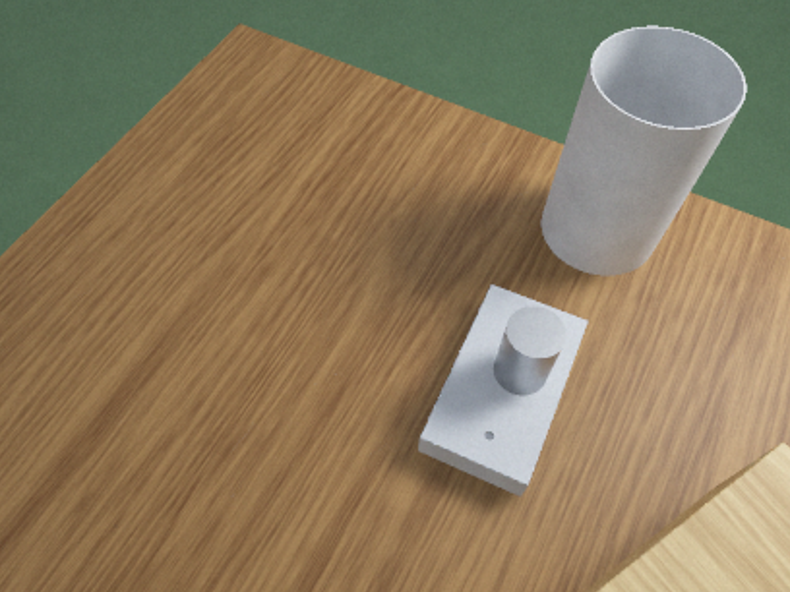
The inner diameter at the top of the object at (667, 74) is 7 cm.
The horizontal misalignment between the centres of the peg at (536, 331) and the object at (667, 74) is 13 cm.
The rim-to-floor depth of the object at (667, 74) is 12 cm.
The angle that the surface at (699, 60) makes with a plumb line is 0°.
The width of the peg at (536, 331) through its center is 3 cm.
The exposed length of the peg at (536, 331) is 4 cm.
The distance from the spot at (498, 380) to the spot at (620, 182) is 12 cm.
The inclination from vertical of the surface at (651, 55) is 0°.
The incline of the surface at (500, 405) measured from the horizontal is 0°.
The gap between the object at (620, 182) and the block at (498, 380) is 5 cm.
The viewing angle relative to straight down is 32°.
